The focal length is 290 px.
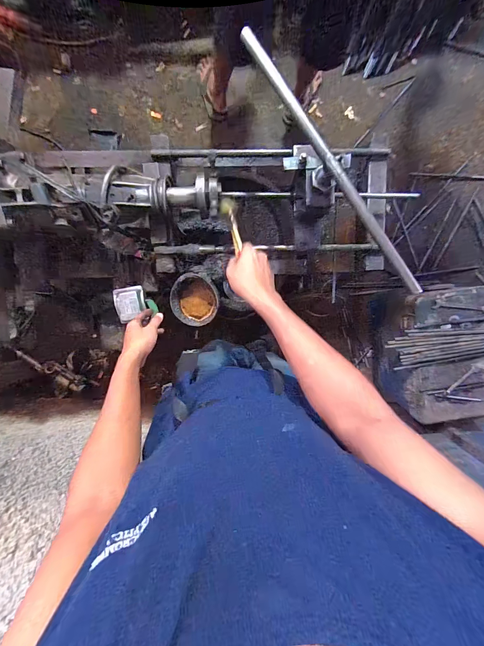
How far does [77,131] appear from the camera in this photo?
1.238 metres

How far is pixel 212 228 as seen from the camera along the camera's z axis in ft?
2.492

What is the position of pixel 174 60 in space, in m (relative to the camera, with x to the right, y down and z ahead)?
(-0.287, -1.118, 1.225)

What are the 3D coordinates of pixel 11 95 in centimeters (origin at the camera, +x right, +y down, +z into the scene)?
(-53.6, -52.8, 66.9)

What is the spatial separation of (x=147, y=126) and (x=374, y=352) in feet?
4.728

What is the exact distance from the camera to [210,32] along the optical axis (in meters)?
1.179

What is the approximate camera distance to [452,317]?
1.022 m

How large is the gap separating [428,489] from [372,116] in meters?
1.639

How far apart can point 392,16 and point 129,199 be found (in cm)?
137.1

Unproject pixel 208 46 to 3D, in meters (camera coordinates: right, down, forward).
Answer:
(-0.140, -1.142, 1.187)

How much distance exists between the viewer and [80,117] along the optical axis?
48.18 inches

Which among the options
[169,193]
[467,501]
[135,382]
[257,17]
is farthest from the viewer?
[257,17]

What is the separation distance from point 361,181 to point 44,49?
4.695 feet

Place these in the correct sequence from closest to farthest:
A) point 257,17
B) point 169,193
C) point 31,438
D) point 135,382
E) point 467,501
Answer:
1. point 467,501
2. point 135,382
3. point 169,193
4. point 31,438
5. point 257,17

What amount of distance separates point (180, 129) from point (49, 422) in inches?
53.06

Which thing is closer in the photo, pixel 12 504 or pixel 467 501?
pixel 467 501

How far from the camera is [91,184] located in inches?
21.90

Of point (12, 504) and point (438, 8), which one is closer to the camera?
point (12, 504)

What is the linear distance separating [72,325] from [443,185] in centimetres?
177.3

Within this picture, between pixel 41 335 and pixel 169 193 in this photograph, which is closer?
pixel 169 193

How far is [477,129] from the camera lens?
1.271 meters

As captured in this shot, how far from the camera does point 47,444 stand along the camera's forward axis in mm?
1011

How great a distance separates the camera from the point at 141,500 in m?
0.256
